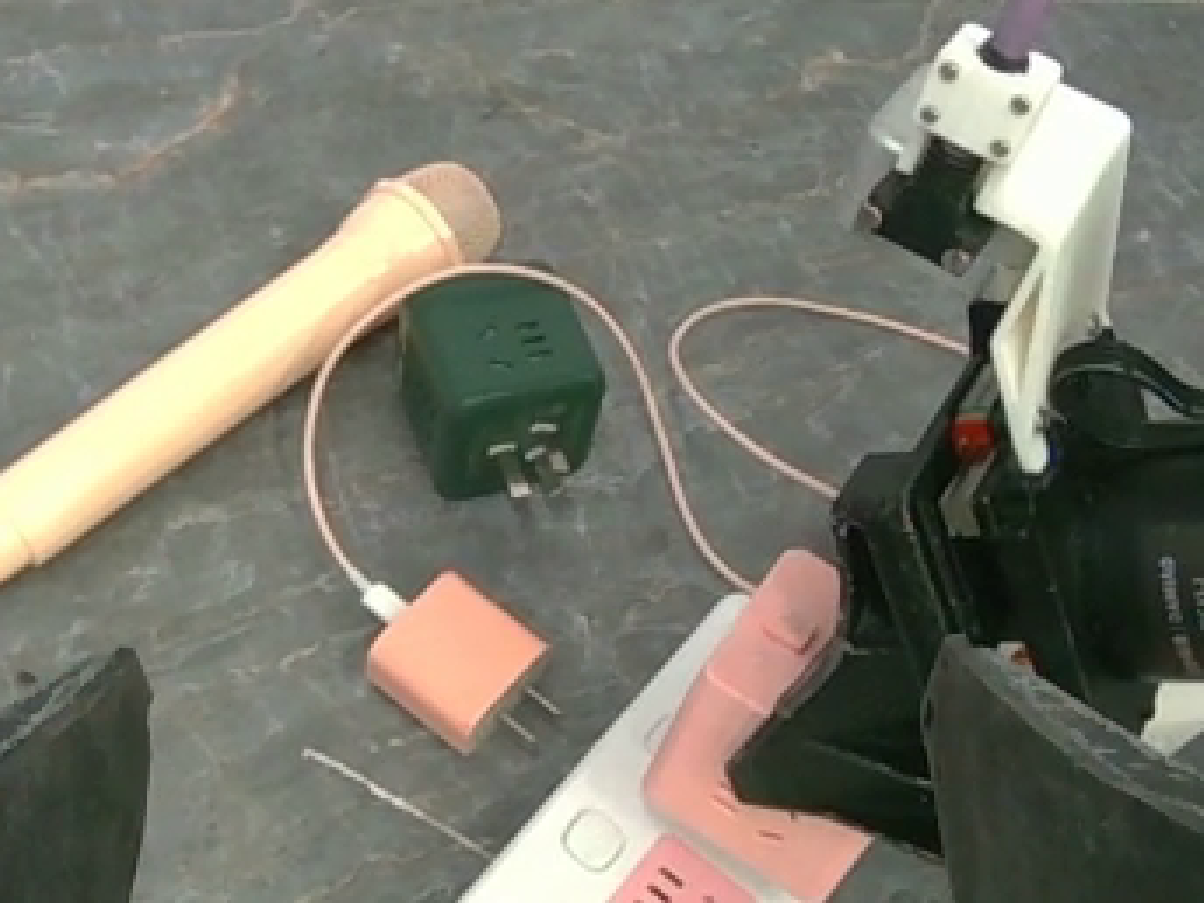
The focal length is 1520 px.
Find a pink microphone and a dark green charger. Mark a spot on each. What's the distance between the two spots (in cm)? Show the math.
Pink microphone: pixel (211, 376), depth: about 51.3 cm
Dark green charger: pixel (502, 386), depth: about 49.6 cm
Difference across the image: about 9.9 cm
Depth difference = 51.3 - 49.6 = 1.7 cm
Distance = sqrt(difference across the image^2 + depth difference^2) = sqrt(9.9^2 + 1.7^2) = 10.0 cm
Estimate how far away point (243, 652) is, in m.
0.491
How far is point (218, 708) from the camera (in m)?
0.479
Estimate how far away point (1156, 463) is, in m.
0.309
